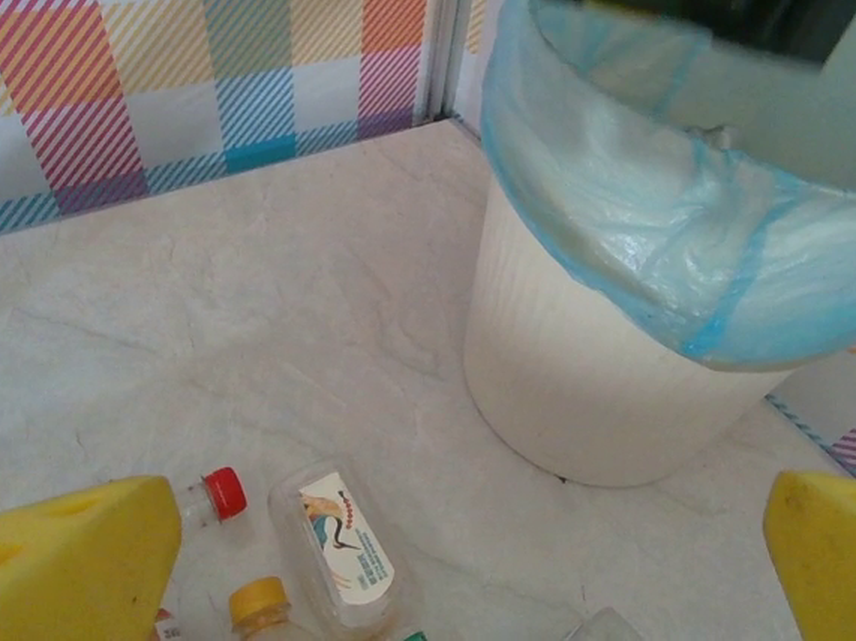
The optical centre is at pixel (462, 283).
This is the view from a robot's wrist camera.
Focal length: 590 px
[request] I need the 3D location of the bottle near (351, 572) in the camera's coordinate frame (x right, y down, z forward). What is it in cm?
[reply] (-6.2, 16.1, 32.6)
